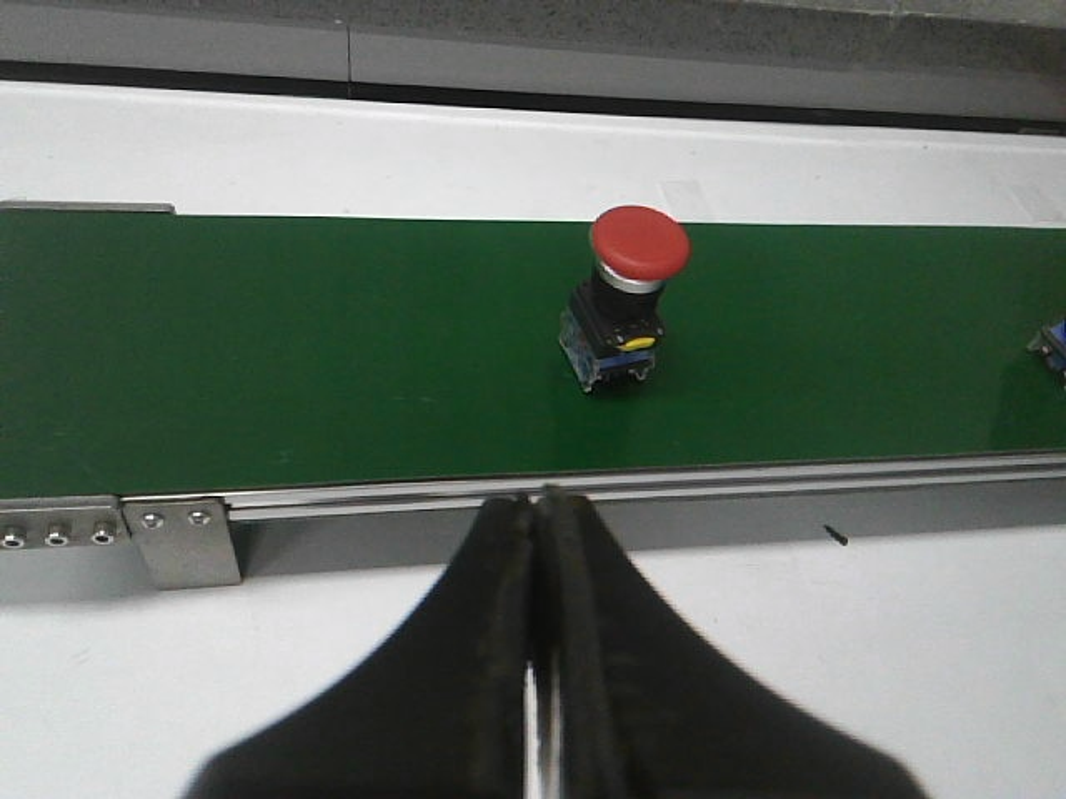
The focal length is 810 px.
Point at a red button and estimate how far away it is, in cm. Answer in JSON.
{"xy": [638, 240], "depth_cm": 29.9}
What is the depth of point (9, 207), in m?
0.368
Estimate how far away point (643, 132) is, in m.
0.600
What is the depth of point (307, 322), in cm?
35.2
